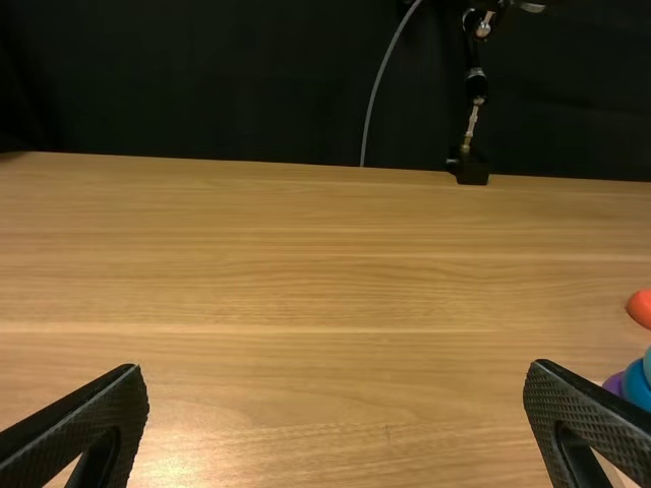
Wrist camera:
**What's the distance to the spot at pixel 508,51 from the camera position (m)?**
About 0.648 m

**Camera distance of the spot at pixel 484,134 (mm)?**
About 719 mm

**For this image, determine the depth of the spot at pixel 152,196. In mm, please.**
About 479 mm

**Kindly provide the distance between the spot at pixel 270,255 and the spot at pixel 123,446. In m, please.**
About 0.324 m

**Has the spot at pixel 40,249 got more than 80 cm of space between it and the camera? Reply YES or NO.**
NO

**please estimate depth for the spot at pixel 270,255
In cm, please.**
About 39.4 cm

